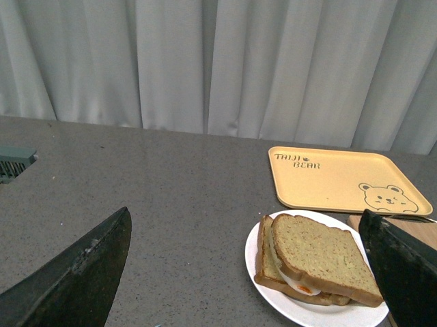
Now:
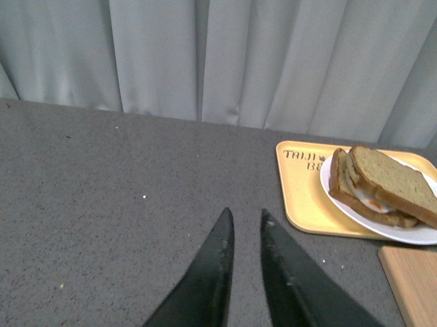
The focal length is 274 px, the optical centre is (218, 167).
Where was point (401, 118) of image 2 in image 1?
[367, 126]
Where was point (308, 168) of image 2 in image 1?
[295, 166]
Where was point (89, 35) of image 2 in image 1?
[120, 68]
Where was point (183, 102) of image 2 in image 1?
[192, 118]
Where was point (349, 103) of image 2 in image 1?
[325, 115]
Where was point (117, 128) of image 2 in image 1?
[139, 140]
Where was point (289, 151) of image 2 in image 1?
[279, 154]
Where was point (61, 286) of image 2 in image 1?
hidden
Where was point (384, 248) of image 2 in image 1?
[350, 216]
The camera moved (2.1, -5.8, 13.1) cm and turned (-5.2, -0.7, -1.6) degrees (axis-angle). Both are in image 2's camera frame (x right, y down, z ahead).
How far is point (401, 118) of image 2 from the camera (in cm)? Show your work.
Same point in image 1: (367, 126)
Lens distortion: small
Without the rotation = (367, 126) rotated by (5.2, 0.7, 1.6) degrees = (375, 104)
Disparity in x = 375 - 401 = -26 px
Pixels from centre = 375 - 218 = 157 px
Depth = (focal length × move right - pixels from centre × move ahead) / disparity = (274 × 2.1 - 157 × 13.1) / (-26) = (575.4 - 2056.7) / (-26) = -1481.3 / (-26) = 57.0 cm
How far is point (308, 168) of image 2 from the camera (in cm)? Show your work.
Same point in image 1: (295, 166)
Lens distortion: small
Without the rotation = (295, 166) rotated by (5.2, 0.7, 1.6) degrees = (299, 143)
Disparity in y = 143 - 168 = -25 px
Pixels from centre = 143 - 167 = -24 px
Depth = (focal length × move down - pixels from centre × move ahead) / disparity = (274 × (-5.8) - (-24) × 13.1) / (-25) = (-1589.2 - (-314.4)) / (-25) = -1274.8 / (-25) = 51.0 cm
